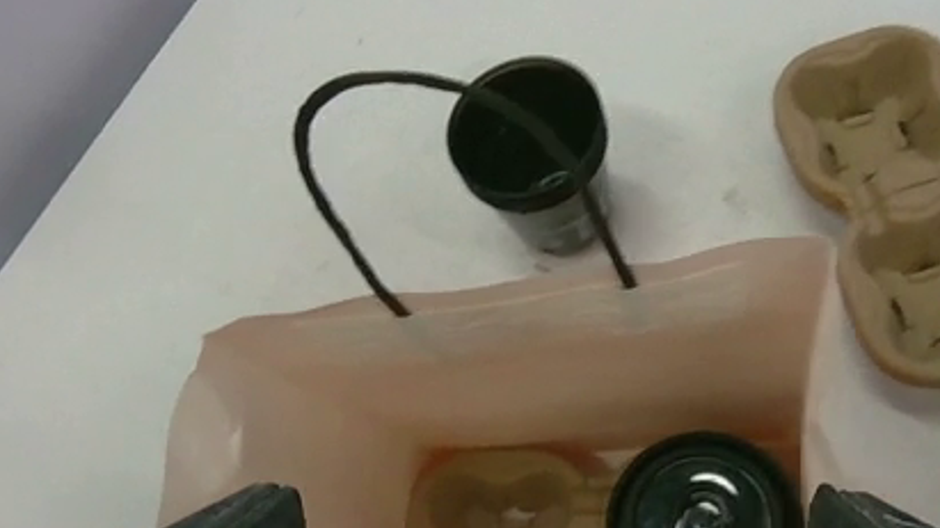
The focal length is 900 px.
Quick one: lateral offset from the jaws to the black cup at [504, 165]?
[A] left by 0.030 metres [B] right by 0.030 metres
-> A
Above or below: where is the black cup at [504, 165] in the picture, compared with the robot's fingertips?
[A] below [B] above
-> B
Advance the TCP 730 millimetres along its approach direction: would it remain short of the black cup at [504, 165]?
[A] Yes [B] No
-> B
